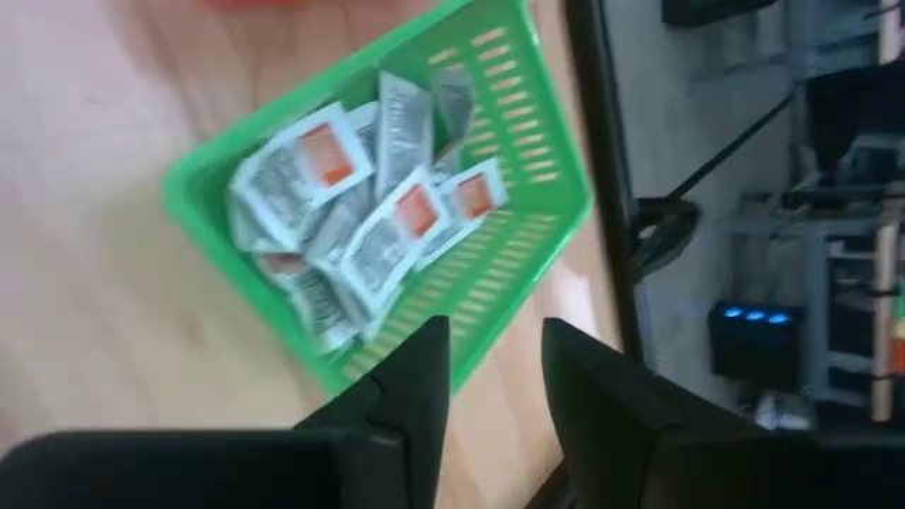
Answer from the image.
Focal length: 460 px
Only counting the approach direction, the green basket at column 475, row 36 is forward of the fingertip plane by 12.3 cm.
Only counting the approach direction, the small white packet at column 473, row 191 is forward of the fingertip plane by 13.1 cm.
